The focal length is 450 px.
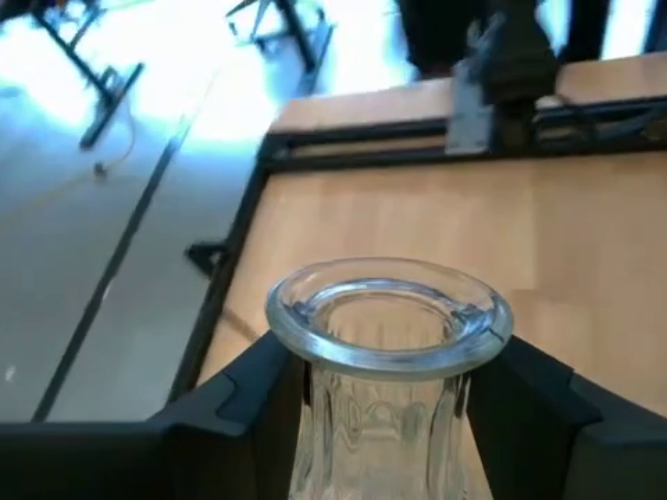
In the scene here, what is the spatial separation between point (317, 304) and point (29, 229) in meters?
2.782

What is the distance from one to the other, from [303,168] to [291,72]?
75.35 inches

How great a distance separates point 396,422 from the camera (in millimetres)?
94

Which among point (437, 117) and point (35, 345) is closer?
point (437, 117)

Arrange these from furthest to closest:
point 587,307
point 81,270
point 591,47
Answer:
point 81,270, point 591,47, point 587,307

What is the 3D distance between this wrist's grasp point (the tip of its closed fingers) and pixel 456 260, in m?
0.445

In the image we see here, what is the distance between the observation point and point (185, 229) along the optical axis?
1.980m

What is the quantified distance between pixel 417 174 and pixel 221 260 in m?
0.297

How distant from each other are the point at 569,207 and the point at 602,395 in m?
0.522

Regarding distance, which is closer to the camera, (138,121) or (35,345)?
(35,345)

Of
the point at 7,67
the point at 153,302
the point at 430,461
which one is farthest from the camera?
the point at 7,67

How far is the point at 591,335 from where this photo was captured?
439 millimetres

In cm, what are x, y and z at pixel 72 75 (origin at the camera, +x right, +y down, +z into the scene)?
(-192.1, -128.6, 331.4)

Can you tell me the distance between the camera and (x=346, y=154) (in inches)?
26.59

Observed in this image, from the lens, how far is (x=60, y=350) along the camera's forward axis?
71.23 inches

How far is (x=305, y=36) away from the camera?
7.533ft

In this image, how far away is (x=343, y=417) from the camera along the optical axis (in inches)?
3.70

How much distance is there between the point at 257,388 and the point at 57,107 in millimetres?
3697

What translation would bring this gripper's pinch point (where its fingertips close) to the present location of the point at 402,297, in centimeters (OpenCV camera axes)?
(0.5, -0.9, -0.3)

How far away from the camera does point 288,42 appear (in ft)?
8.573

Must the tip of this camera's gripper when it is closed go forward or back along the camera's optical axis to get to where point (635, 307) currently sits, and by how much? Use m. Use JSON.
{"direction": "forward", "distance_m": 0.331}

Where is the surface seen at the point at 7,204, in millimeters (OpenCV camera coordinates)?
(-1880, -261, 2589)

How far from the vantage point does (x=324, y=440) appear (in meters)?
0.097

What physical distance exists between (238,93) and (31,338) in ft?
5.109

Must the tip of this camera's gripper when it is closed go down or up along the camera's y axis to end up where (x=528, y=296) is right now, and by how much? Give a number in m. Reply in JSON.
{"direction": "down", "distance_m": 0.030}

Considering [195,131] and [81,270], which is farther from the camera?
[195,131]

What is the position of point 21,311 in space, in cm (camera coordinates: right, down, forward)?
(-141.0, 27.9, 202.3)
